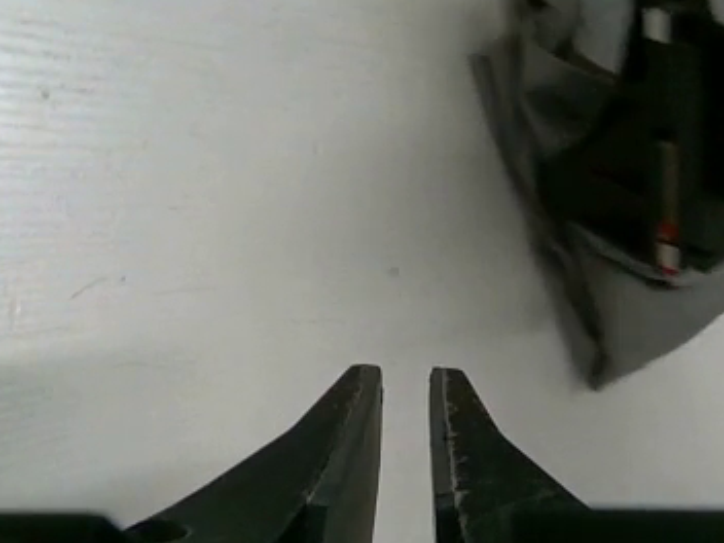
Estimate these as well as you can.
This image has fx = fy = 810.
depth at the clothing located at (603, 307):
0.363m
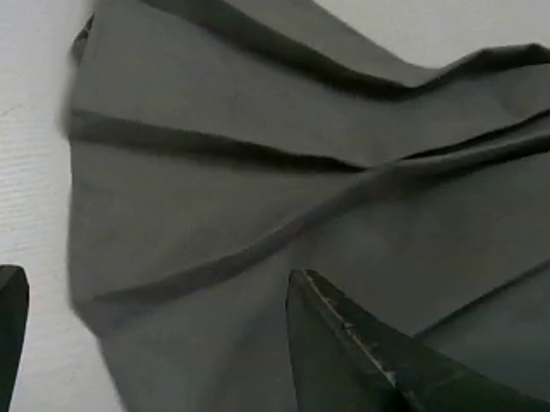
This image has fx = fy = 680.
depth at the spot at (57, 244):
0.291m
